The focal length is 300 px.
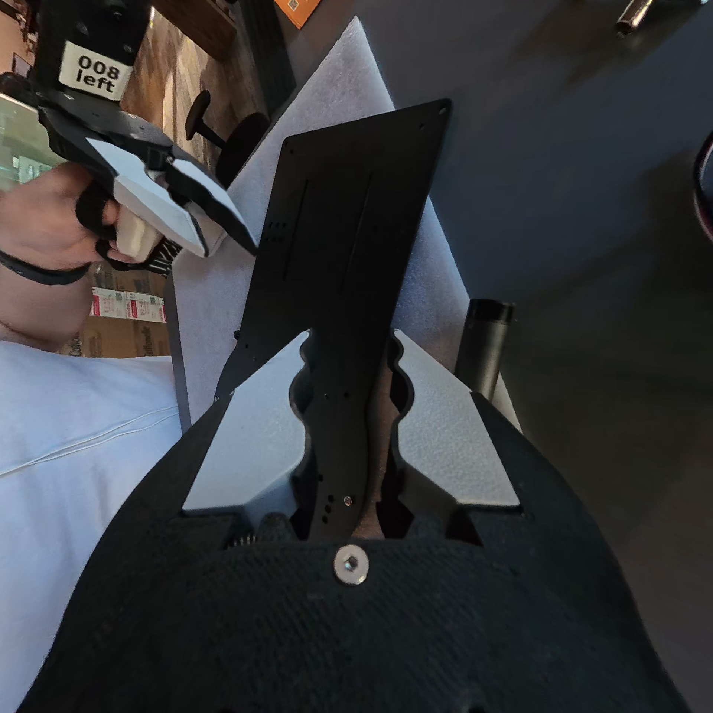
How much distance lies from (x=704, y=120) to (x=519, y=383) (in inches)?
3.89

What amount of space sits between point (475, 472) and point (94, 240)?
1.101ft

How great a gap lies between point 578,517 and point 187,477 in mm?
84

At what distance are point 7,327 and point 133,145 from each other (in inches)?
11.22

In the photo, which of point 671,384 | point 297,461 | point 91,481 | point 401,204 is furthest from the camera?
point 91,481

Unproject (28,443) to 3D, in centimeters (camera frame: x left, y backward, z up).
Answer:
(28.8, -26.3, -7.7)

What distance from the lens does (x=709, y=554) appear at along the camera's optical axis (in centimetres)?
8.9

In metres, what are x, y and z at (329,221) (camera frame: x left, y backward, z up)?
(0.016, -0.182, 0.082)

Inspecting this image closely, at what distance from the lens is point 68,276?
0.974 ft

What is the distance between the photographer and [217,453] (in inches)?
2.92

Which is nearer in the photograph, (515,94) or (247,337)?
(515,94)

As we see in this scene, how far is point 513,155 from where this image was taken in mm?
127

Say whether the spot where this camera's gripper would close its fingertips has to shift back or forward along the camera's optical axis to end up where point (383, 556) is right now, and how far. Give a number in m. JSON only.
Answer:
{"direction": "back", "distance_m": 0.102}

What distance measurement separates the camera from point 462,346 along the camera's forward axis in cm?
11.9

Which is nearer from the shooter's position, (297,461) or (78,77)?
(297,461)

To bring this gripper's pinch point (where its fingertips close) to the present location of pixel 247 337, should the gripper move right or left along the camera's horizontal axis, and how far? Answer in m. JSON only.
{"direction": "left", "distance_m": 0.081}

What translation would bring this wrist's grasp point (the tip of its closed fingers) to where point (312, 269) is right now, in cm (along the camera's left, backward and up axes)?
(2.6, -3.6, 4.2)

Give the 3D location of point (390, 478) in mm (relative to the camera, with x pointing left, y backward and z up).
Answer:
(-17, -151, -62)

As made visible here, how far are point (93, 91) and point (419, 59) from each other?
235 mm

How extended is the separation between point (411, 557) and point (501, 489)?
0.090 feet

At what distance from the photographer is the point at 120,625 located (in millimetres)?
46

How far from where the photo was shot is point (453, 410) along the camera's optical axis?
87 millimetres

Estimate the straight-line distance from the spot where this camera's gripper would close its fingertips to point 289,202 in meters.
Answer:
0.117

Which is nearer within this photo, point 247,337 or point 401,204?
point 401,204

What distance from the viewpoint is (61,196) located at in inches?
8.57

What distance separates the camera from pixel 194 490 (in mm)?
66

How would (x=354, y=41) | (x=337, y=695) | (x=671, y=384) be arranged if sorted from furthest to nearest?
(x=354, y=41)
(x=671, y=384)
(x=337, y=695)
